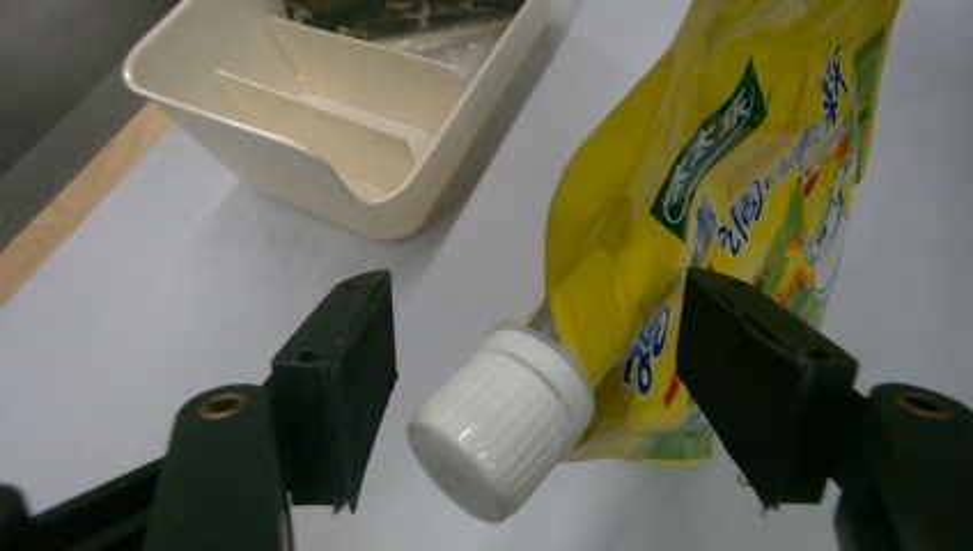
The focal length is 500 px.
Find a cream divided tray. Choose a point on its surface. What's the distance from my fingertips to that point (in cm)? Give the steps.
Where the fingertips would meet: at (529, 308), depth: about 11.4 cm
Cream divided tray: at (347, 138), depth: about 26.0 cm
Forward = object depth - fingertip depth = 26.0 - 11.4 = 14.6 cm
Right of the fingertips: about -8.2 cm
Down from the fingertips: about -7.9 cm
Total distance = sqrt(forward^2 + right^2 + down^2) = sqrt(14.6^2 + (-8.2)^2 + (-7.9)^2) = 18.5 cm
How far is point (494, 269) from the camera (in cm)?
27.0
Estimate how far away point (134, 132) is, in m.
0.37
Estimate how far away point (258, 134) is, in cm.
20.6
